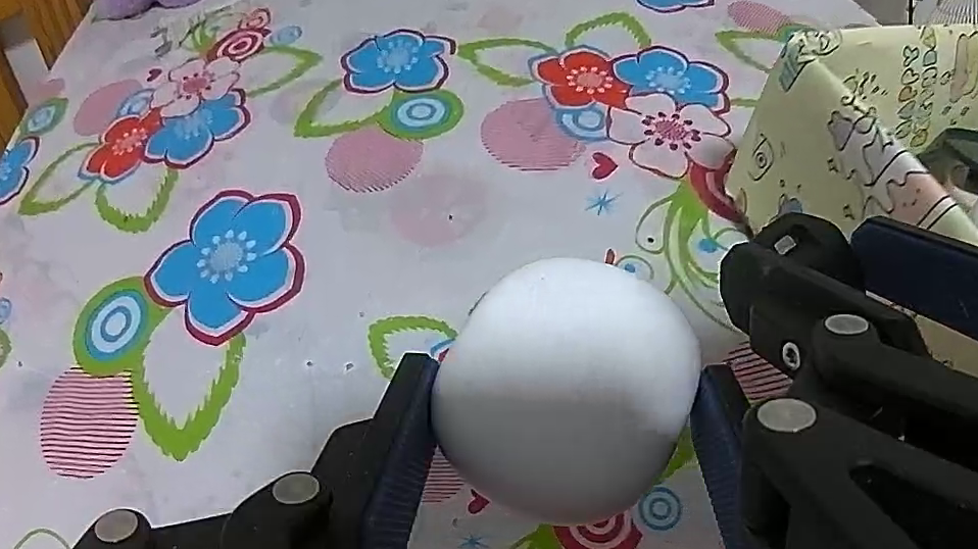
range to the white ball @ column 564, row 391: 0.104 m.
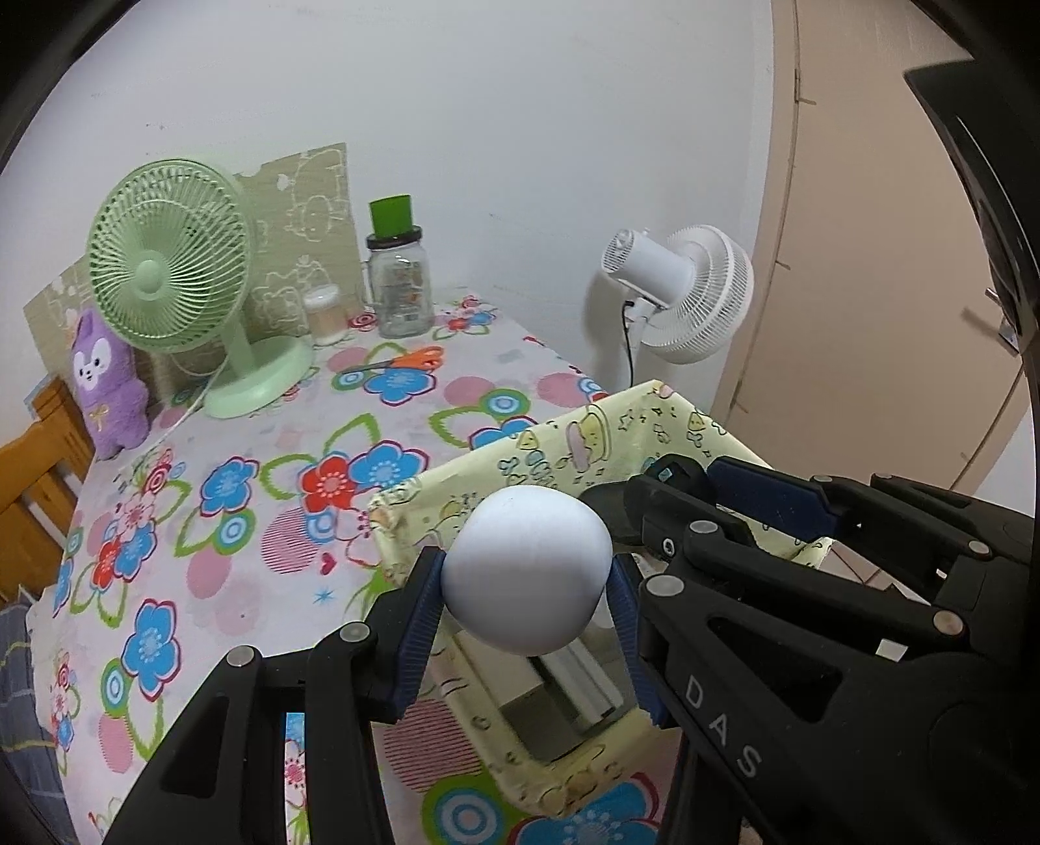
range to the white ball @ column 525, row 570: 0.106 m.
